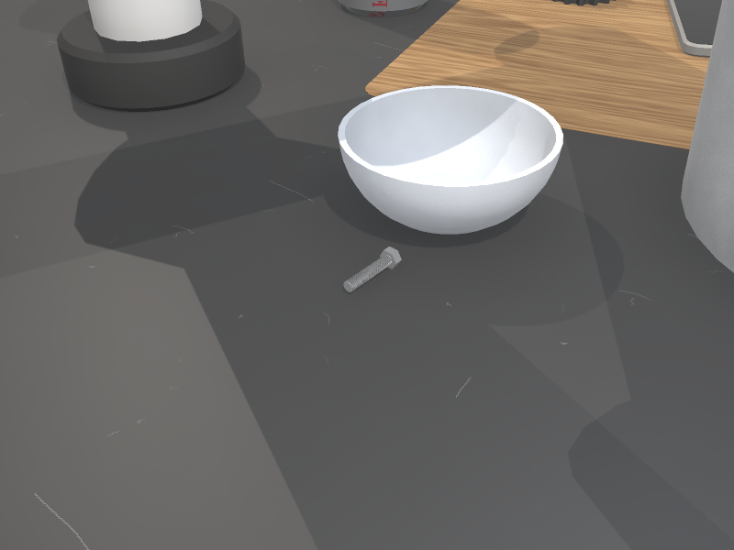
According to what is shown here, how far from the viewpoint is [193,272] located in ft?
1.09

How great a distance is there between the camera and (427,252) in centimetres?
34.1

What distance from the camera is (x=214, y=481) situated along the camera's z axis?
0.799 ft

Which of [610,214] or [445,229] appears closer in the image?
[445,229]

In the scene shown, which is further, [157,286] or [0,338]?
[157,286]

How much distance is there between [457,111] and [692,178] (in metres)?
0.11

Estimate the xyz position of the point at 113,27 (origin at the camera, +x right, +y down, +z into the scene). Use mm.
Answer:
(-145, -141, 453)

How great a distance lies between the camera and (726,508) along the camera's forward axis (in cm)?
23.2

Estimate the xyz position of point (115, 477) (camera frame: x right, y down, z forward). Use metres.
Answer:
(-0.078, 0.063, 0.246)

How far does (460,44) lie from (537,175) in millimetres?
248

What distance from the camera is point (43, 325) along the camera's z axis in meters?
0.31

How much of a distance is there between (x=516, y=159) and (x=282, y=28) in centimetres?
26.6

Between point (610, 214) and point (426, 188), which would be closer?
point (426, 188)

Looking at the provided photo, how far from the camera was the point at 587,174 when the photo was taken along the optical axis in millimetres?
392

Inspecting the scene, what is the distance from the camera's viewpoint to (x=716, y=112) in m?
0.32

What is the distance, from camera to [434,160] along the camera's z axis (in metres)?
0.39

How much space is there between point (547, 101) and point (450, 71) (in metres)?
0.07
